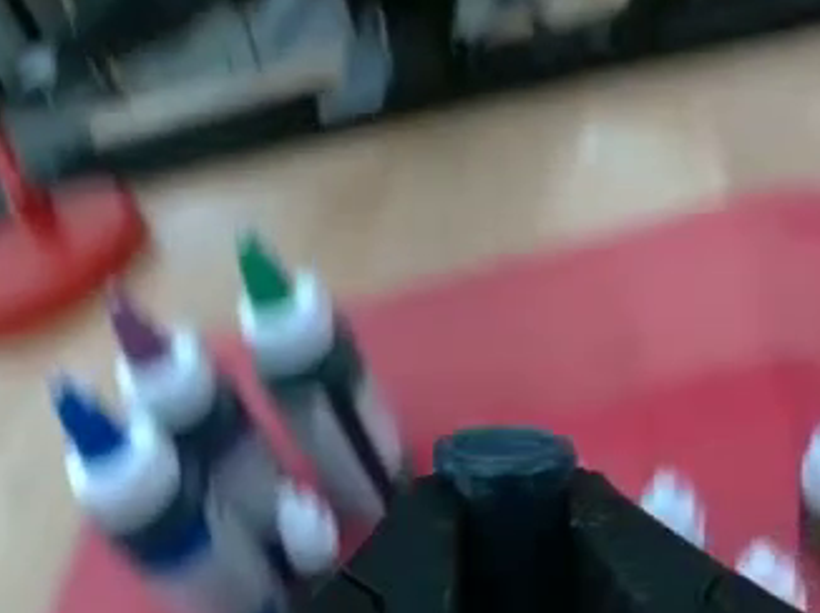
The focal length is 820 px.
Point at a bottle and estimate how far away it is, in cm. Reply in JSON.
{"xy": [298, 335], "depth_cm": 24.8}
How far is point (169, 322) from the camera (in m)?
0.466
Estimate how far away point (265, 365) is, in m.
0.254
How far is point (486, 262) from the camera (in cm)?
41.4
